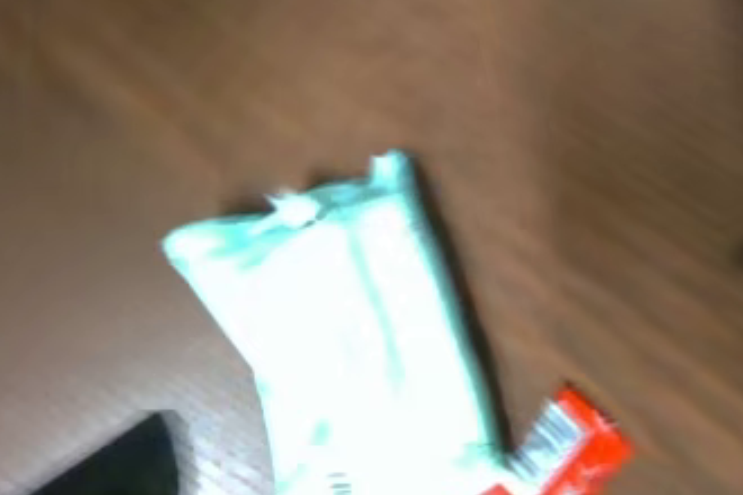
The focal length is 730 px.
Prompt: Imagine someone sliding the package located at (x=320, y=282) over to the red snack packet located at (x=575, y=451). Right or left, in the image?
Response: right

Prompt: Is the red snack packet located at (x=575, y=451) located up or down from the package located at (x=320, y=282), as seen in the picture?
Response: down

